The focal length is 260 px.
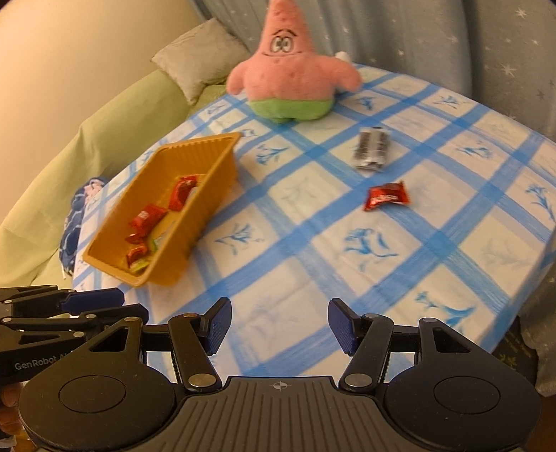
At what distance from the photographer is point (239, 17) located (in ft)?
3.240

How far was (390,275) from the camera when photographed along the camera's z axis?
0.237 m

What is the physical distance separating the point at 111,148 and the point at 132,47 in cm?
63.9

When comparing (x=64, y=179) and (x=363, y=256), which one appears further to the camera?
(x=64, y=179)

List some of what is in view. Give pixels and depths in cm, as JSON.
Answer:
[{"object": "orange plastic tray", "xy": [209, 203], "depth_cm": 37.2}, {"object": "pink star plush toy", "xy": [291, 75], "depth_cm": 37.6}, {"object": "silver snack packet", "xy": [372, 150], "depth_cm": 32.4}]

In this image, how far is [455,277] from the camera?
0.681ft

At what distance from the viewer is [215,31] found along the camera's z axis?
115.1 centimetres

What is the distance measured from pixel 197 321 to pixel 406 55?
2.394ft

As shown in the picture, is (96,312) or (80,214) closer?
(96,312)

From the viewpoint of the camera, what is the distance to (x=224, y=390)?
0.171 ft

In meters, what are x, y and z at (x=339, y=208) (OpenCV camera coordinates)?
(0.073, -0.021, 0.311)

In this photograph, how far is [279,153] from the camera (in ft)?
1.396

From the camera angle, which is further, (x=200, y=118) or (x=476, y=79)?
(x=200, y=118)

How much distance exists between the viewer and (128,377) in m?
0.051

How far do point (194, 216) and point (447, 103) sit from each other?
473 millimetres

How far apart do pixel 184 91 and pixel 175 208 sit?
103.3 centimetres

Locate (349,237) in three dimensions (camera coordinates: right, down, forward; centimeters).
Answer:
(7.7, 1.2, 28.1)

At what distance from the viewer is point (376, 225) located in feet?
0.913
